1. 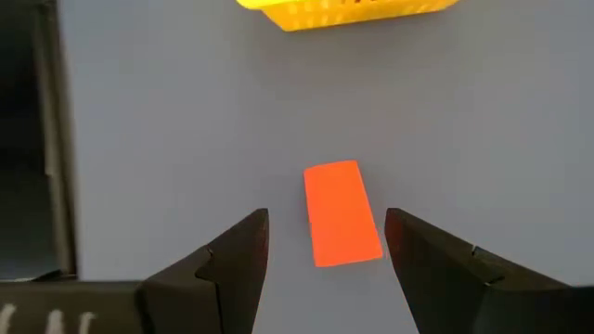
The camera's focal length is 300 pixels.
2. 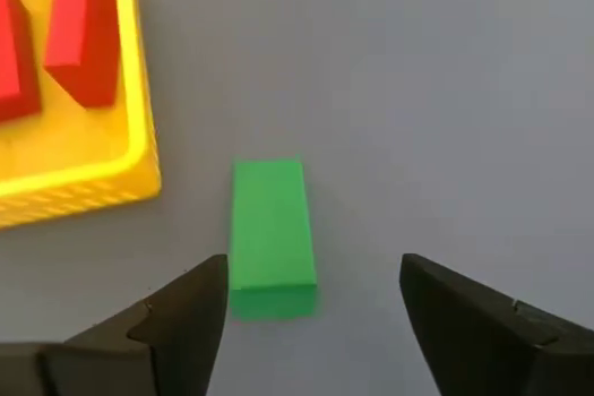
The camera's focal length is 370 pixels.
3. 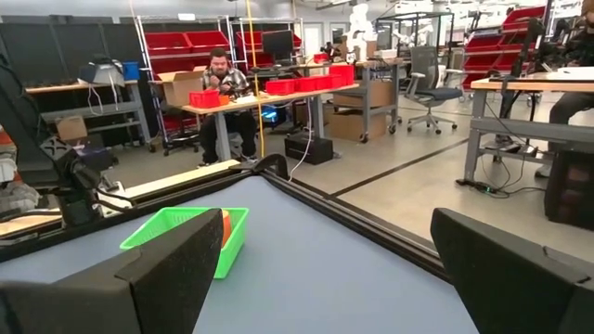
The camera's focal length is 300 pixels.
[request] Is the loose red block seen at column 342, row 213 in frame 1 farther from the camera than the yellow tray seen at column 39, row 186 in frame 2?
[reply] yes
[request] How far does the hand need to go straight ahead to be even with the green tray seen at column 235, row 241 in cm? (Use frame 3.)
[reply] 26.3 cm
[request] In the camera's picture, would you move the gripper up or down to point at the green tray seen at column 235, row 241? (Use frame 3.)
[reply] down
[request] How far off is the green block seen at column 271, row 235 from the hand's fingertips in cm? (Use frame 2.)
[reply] 2.6 cm
